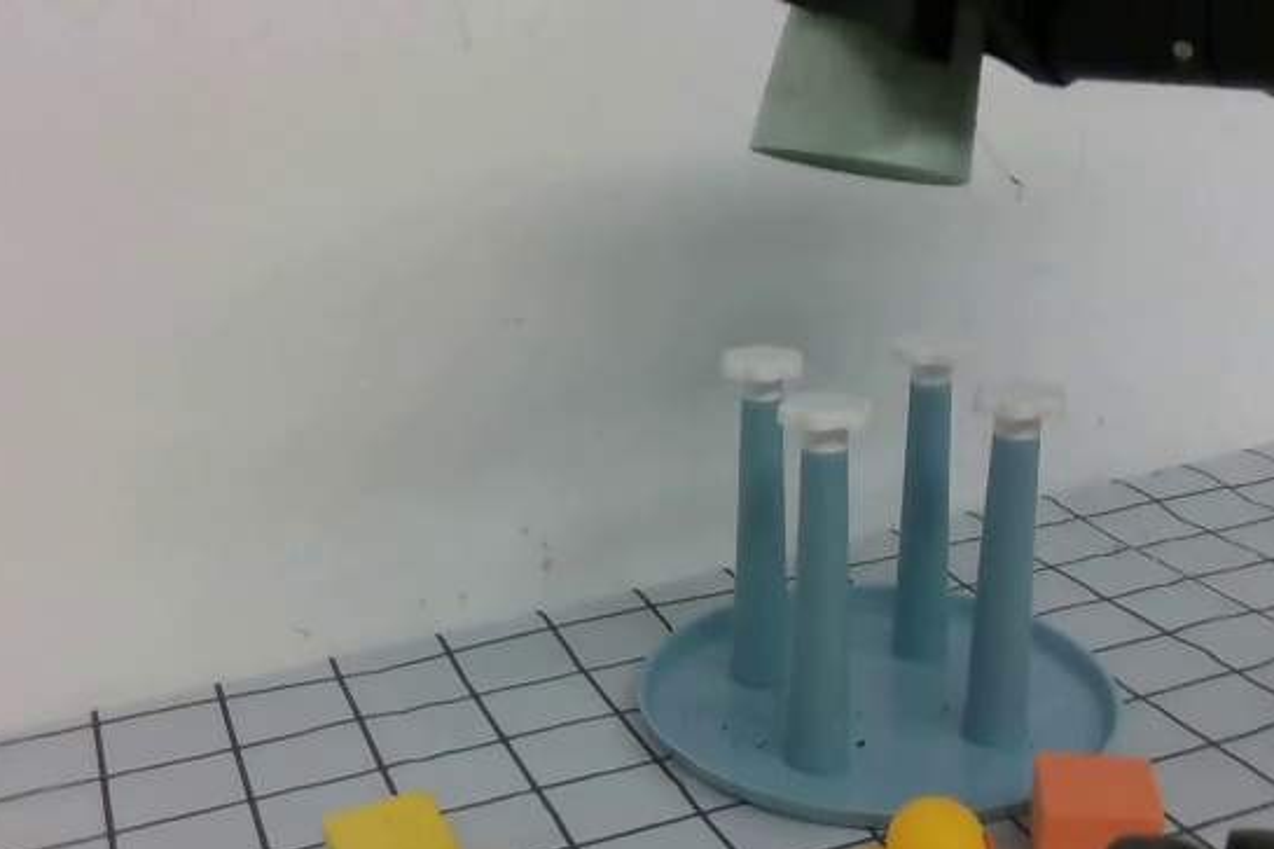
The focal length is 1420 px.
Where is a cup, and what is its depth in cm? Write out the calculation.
Position in the image: (868, 106)
Edge pixels: (769, 83), (976, 104)
Size in the image = √((976 - 769)² + (104 - 83)²) = 208 px
Real size ≈ 5.8 cm
Depth = focal length · real size / size in the image = 1420 · 5.8 / 208 = 39.6 cm
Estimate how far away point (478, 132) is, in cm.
56.7
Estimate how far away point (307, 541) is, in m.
0.598
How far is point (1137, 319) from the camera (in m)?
0.756
